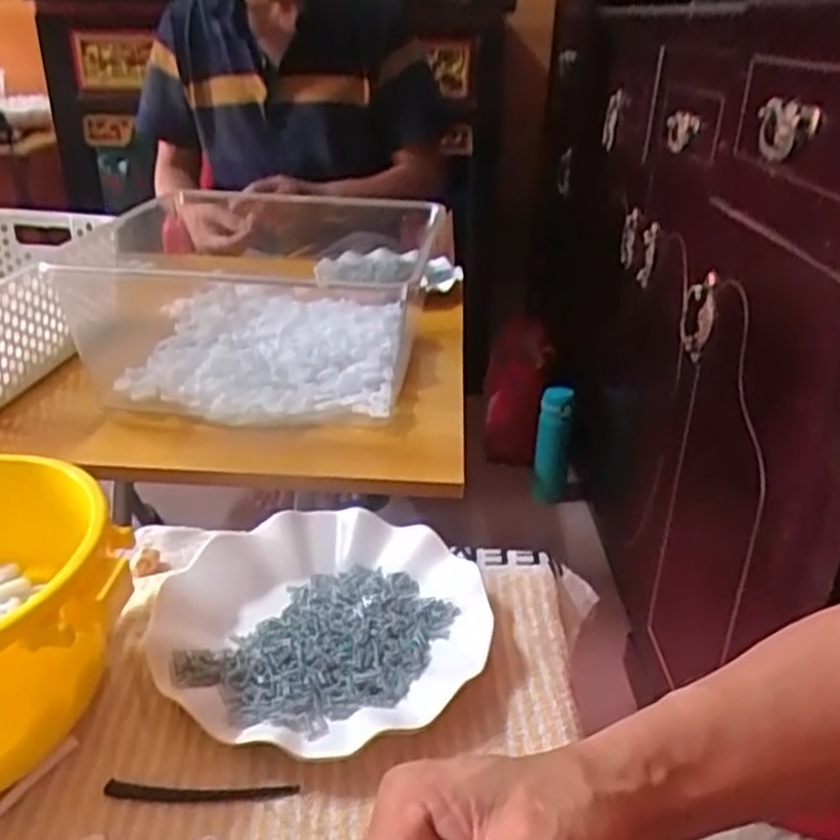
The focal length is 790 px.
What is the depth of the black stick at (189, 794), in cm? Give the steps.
Opposite edges: (103, 788), (296, 794)
Real size ≈ 8.7 cm
Apparent size = √((296 - 103)² + (794 - 788)²) = 193 px
Distance = focal length · real size / apparent size = 790 · 8.7 / 193 = 35.6 cm
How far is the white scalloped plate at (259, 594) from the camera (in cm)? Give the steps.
Opposite edges: (145, 633), (494, 633)
Real size ≈ 19.6 cm
Apparent size = 494 - 145 = 349 px
Distance = focal length · real size / apparent size = 790 · 19.6 / 349 = 44.4 cm
